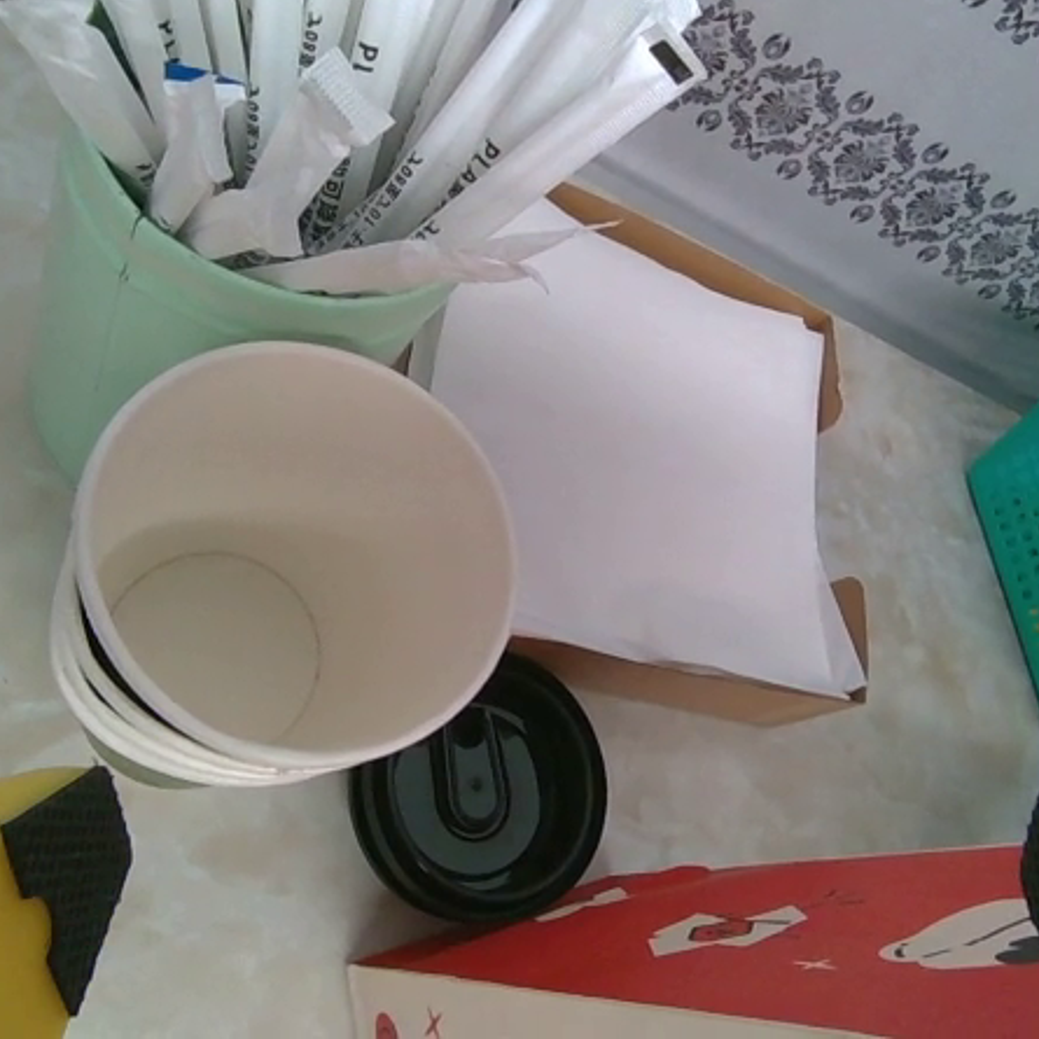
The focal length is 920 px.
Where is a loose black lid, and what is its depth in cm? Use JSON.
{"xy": [479, 795], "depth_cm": 32.1}
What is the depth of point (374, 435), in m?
0.215
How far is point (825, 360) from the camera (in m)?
0.469
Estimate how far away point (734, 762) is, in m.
0.410
